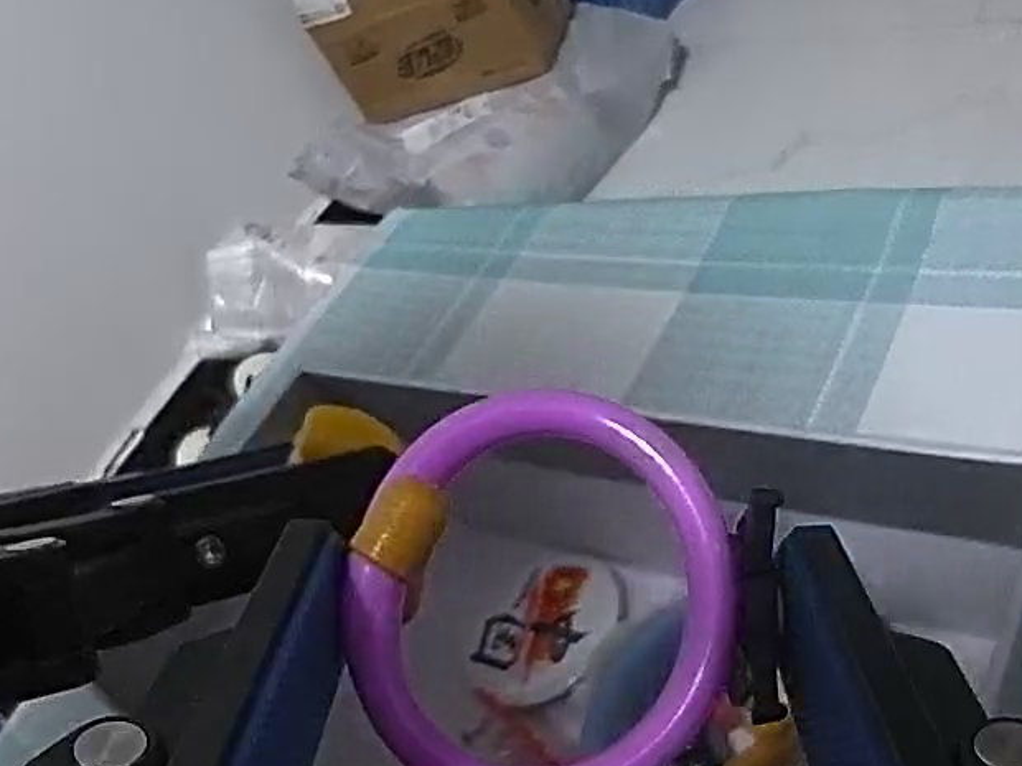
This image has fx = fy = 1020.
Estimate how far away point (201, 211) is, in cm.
115.7
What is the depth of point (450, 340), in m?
0.337
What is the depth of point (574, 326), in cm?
31.3
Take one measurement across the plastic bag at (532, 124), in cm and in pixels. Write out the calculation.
Physical size ≈ 43.0 cm
Edges: (361, 208), (678, 54)
Size in pixels = √((678 − 361)² + (208 − 54)²) = 352 px
